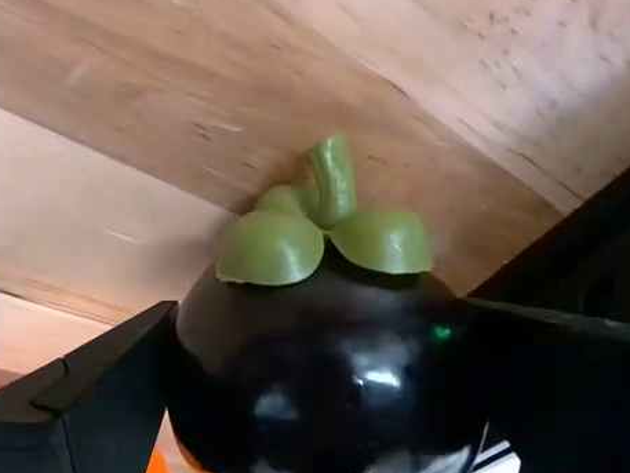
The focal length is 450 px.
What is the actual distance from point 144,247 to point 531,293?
0.111 metres

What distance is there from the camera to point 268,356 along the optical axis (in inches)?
3.03

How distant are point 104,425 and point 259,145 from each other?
0.063 m

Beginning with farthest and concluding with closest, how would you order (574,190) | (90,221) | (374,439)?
(574,190) → (90,221) → (374,439)

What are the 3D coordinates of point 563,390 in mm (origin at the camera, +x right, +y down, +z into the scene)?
(39, 24, 73)

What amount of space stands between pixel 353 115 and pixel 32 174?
0.233 ft

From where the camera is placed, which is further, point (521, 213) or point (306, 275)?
point (521, 213)

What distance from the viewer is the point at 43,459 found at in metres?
0.050

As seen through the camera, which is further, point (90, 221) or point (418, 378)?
point (90, 221)

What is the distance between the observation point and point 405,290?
0.088 metres

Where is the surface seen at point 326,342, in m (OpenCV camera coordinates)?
(0.002, 0.018, 0.077)

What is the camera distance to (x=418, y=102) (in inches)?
3.92

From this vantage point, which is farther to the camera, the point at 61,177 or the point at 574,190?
the point at 574,190

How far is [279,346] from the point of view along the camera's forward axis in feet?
0.254

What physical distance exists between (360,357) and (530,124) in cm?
7.1

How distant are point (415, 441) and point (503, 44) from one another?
0.079m

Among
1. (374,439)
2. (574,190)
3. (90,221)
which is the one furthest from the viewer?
(574,190)

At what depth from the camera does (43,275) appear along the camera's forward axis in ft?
0.362

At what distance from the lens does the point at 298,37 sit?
0.085 meters

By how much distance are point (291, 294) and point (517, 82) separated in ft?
0.222

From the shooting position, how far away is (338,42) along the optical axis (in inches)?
3.42

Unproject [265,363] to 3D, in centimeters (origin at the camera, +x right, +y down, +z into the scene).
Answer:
(-0.9, 2.2, 7.7)

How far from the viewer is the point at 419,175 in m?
0.113
